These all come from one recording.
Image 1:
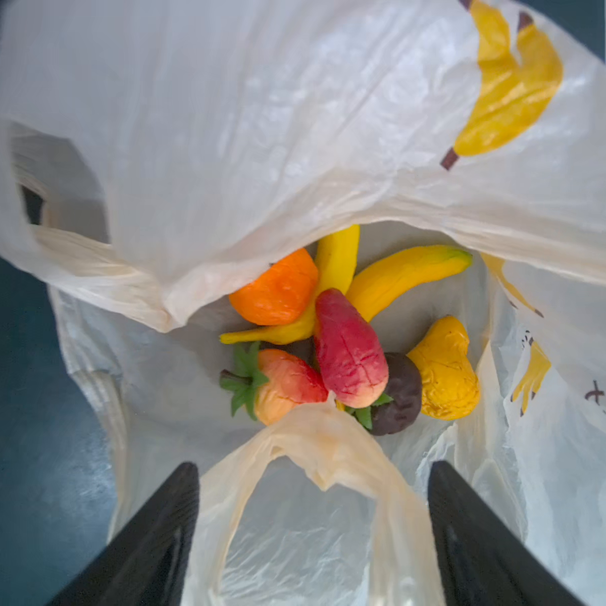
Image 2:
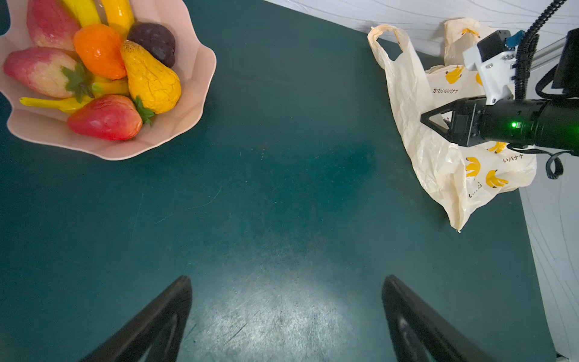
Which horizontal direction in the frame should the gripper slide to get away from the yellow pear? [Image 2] right
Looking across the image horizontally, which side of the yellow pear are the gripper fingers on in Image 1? left
